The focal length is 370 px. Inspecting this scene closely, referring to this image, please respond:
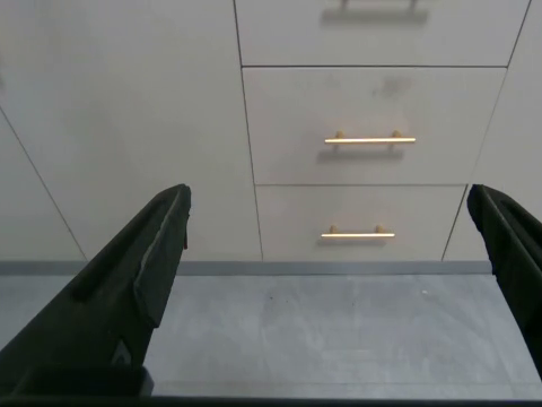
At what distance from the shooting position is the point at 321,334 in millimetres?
786

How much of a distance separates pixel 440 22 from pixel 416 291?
1.904 feet

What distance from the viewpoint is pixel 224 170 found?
2.349 ft

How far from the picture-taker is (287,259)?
0.891 metres

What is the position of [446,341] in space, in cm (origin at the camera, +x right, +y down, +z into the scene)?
(36.7, 29.0, 74.4)

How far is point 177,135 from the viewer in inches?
26.39

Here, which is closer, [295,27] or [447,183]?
[295,27]

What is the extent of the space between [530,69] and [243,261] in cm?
70.9

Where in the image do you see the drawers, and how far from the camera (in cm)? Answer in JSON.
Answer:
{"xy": [374, 107], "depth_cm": 60.6}

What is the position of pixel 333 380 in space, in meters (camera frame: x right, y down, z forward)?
(0.123, 0.345, 0.713)

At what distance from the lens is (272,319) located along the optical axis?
822mm

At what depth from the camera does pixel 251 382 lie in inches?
28.53

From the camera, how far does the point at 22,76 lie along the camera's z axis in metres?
0.618

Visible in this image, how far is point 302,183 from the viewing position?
2.374 feet

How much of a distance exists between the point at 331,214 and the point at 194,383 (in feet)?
1.411

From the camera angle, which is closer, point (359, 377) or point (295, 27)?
point (295, 27)

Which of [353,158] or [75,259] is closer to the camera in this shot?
[353,158]

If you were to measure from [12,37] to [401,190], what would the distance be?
0.689m
